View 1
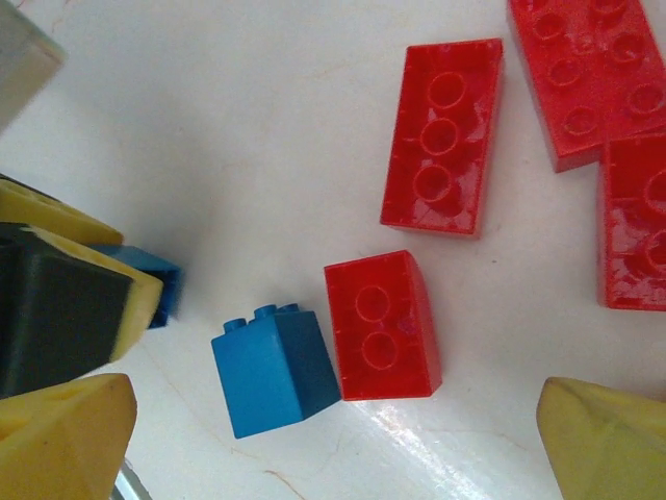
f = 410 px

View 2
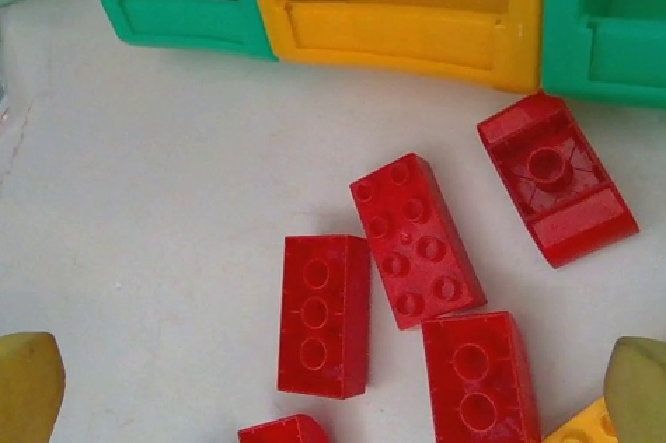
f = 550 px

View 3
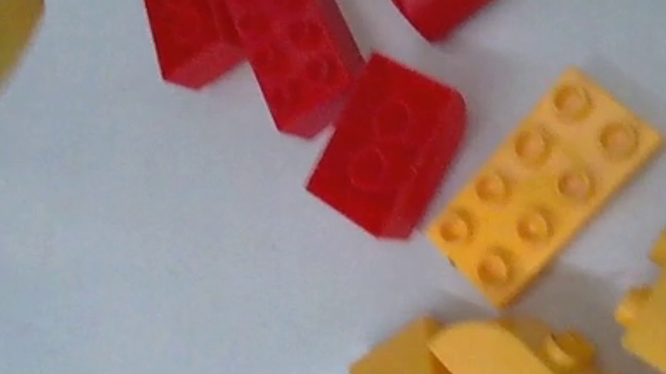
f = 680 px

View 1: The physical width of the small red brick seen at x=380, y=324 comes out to 1.4 inches.
